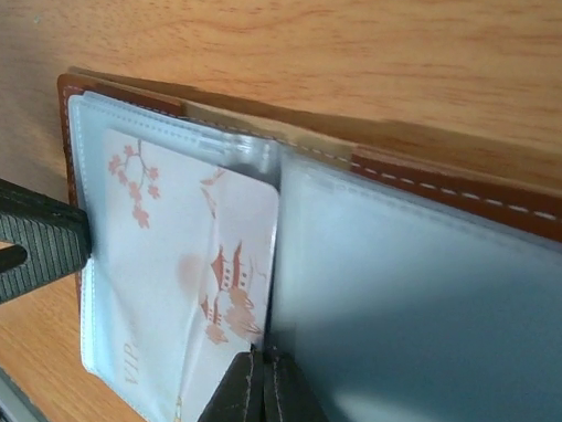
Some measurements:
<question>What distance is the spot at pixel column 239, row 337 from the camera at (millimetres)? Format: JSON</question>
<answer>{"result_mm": 93}</answer>
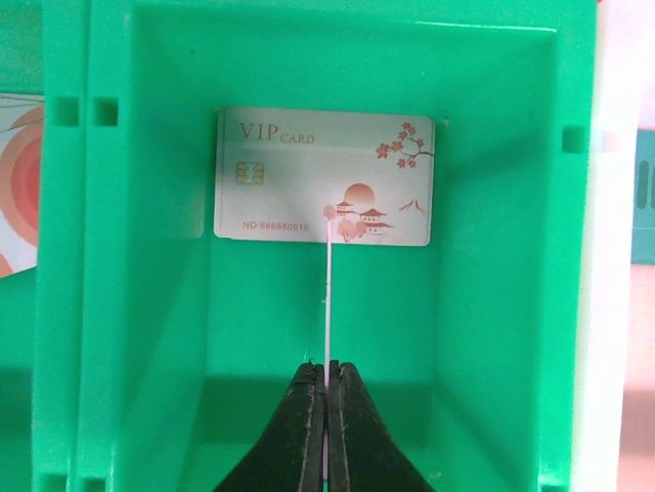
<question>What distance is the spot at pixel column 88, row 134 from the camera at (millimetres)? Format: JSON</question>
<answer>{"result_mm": 92}</answer>
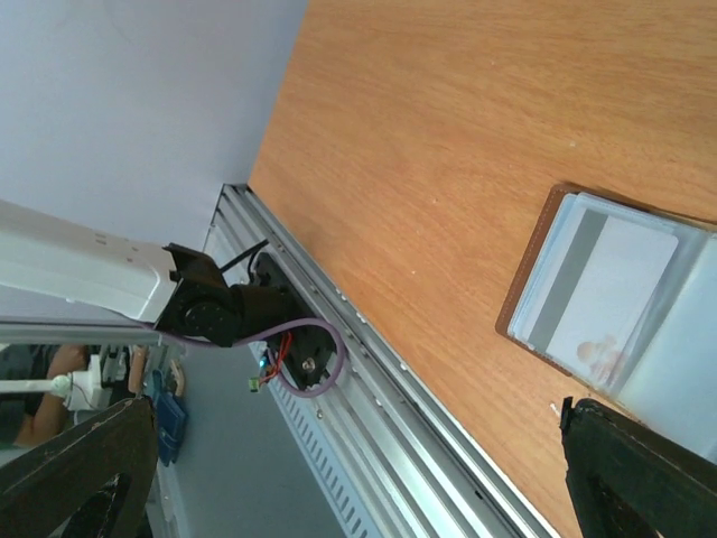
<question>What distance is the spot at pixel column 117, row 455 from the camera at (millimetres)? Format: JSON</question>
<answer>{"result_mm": 79}</answer>
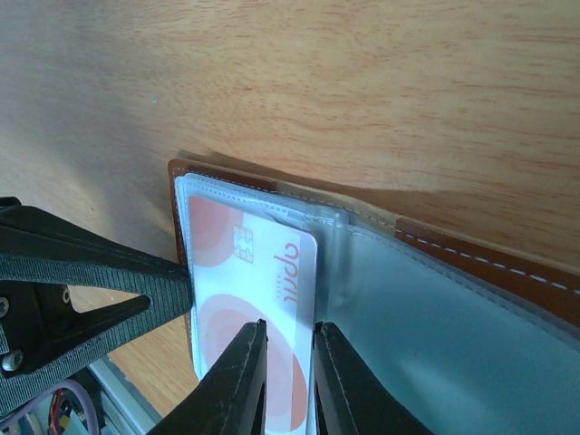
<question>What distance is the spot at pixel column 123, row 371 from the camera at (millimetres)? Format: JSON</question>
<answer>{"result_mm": 263}</answer>
